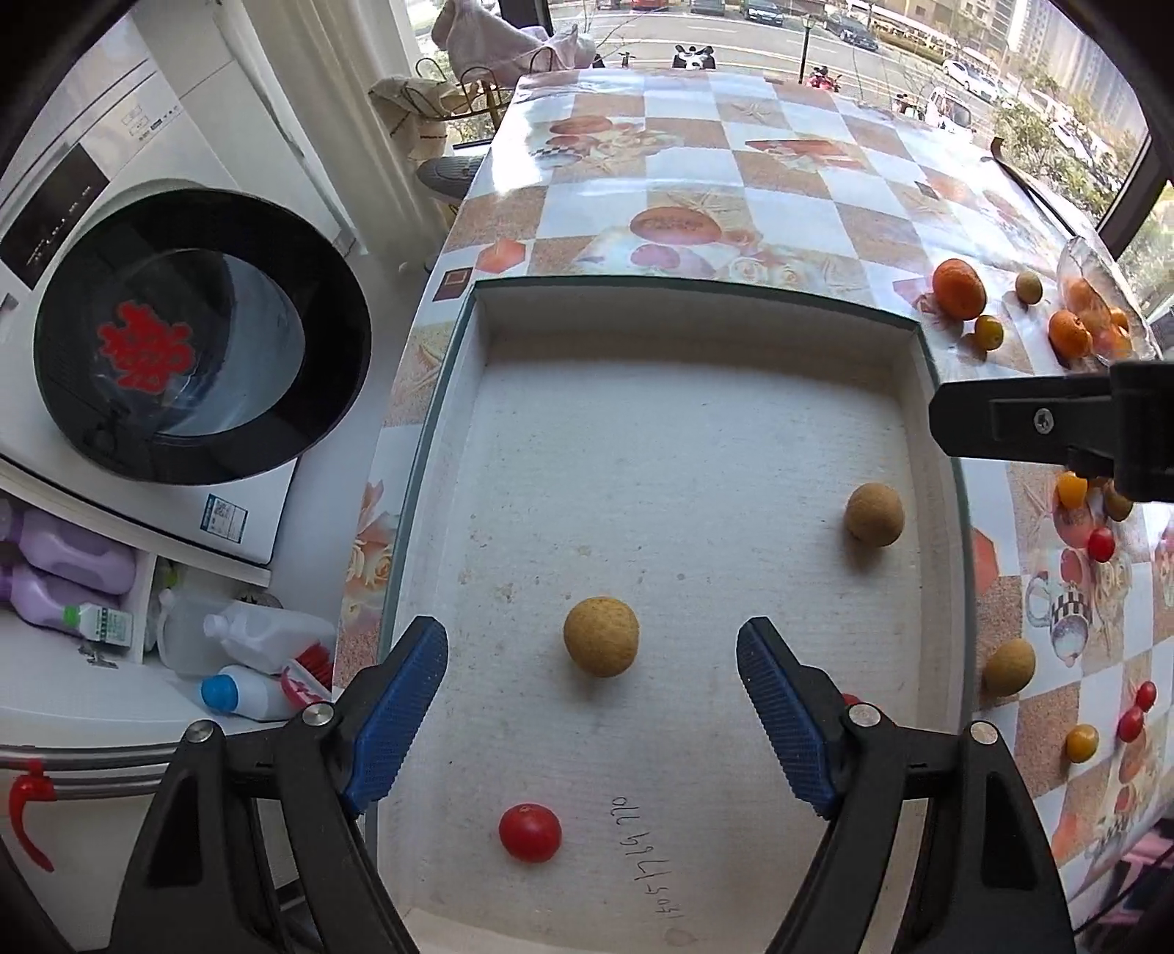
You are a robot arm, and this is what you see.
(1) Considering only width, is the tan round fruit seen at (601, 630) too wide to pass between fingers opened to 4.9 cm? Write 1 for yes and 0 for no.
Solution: 0
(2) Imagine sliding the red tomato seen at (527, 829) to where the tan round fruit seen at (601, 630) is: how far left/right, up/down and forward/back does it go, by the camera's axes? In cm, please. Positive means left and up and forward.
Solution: -2.5, 7.1, 1.6
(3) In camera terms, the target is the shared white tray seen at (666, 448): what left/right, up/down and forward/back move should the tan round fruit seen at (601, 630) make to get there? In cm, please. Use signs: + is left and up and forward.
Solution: -2.8, 6.3, 4.3
